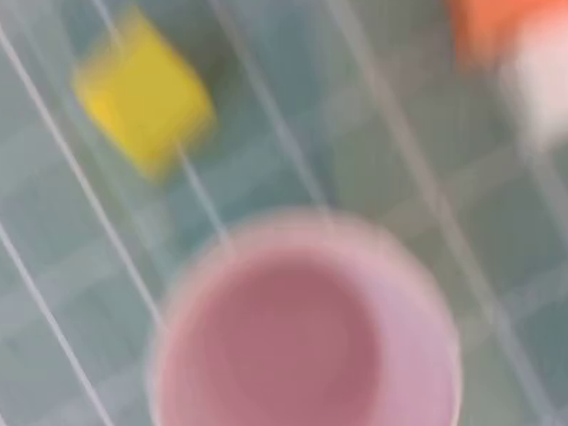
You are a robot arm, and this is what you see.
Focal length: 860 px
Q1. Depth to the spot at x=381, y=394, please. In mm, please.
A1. 314mm

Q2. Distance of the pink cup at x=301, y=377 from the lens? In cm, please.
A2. 33.8cm

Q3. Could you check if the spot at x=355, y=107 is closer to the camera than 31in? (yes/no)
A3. Yes

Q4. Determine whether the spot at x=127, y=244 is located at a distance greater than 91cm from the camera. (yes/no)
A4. No

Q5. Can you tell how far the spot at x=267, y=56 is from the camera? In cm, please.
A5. 36.2cm

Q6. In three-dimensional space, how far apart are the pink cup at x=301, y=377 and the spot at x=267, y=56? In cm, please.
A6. 13.3cm

